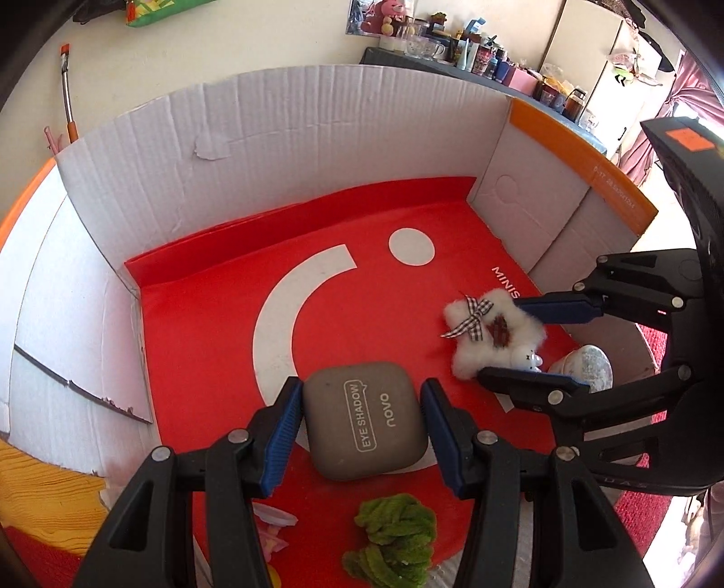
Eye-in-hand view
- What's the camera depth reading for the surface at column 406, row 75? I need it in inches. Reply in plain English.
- 4.2 inches from the camera.
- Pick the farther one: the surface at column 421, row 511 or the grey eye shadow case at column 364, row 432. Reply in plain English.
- The farther one is the grey eye shadow case at column 364, row 432.
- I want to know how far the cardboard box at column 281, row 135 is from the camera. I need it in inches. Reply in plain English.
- The cardboard box at column 281, row 135 sits about 4.4 inches away.
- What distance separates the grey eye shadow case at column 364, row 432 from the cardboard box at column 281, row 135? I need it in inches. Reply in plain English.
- roughly 5.4 inches
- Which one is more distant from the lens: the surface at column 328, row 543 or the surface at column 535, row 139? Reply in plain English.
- The surface at column 535, row 139 is more distant.
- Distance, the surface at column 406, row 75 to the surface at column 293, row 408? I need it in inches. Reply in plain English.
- About 6.6 inches.
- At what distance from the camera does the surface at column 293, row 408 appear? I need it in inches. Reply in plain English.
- Maybe 4.0 inches.
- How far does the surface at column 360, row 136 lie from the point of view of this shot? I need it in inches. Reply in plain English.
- That's 5.1 inches.
